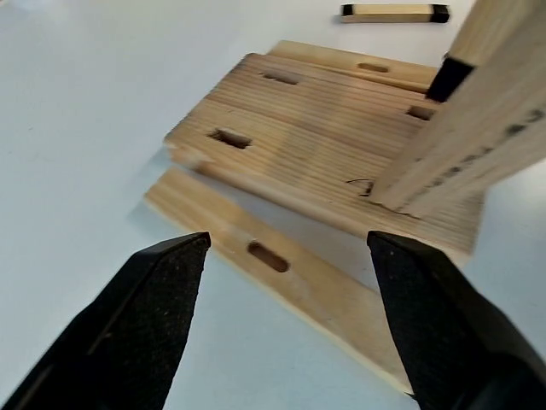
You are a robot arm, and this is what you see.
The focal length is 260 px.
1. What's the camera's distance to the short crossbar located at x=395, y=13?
306 mm
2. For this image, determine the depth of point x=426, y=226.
149 mm
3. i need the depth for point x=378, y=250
94 mm
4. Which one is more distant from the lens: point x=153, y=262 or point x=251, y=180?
point x=251, y=180
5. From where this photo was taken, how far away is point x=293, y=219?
186 mm
